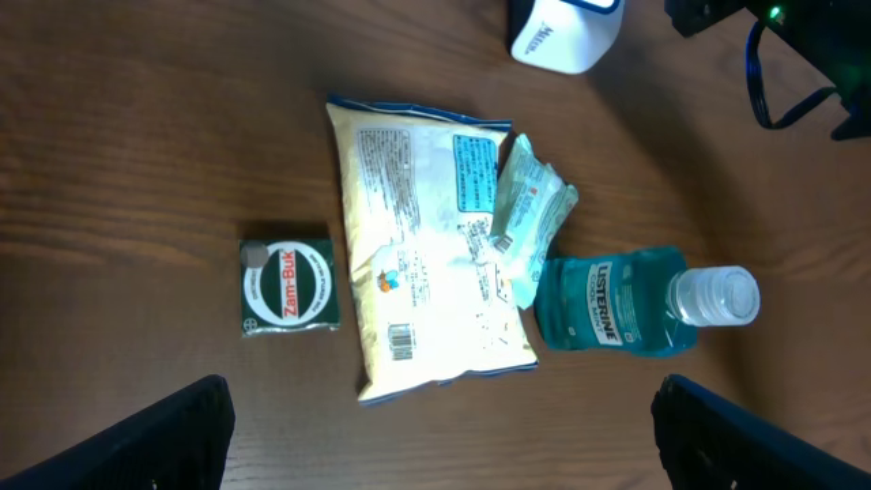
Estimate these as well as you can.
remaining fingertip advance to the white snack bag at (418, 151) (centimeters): 22.2
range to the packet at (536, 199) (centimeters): 36.0
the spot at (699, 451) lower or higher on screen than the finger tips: lower
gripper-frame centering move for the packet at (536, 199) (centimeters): 7.9 right, then 5.3 down
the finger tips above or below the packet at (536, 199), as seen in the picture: below
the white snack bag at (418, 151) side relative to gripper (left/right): left
